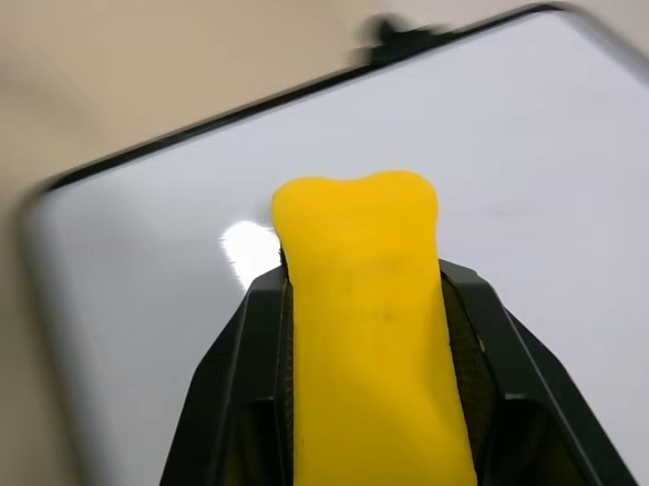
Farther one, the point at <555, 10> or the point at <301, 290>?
The point at <555, 10>.
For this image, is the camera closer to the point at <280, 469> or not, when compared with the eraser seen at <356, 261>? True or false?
True.
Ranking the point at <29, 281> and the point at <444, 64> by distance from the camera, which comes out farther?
The point at <444, 64>.
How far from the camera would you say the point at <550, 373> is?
6.5 centimeters.
